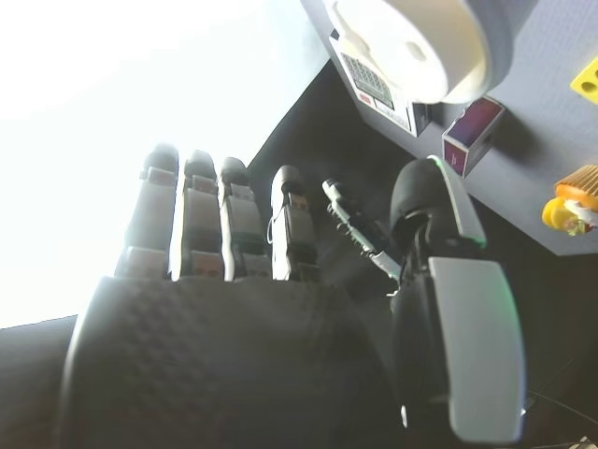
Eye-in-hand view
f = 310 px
Seen from the camera, the spot at pixel (457, 54) lies at a depth of 13.8 centimeters.
From the look of it, the spot at pixel (461, 62) is 14.1 centimeters from the camera.
The spot at pixel (509, 40) appears at a camera distance of 13.0 centimeters.
Measured from the camera, the spot at pixel (419, 24) is 13.1 centimeters away.
Looking at the spot at pixel (533, 209) and the spot at pixel (511, 106), what sits nearer the lens is the spot at pixel (511, 106).
From the spot at pixel (509, 40) to the spot at pixel (419, 24) it is 4.0 centimeters.
From the viewpoint of this photo, the spot at pixel (530, 219) is 67.8 centimeters away.
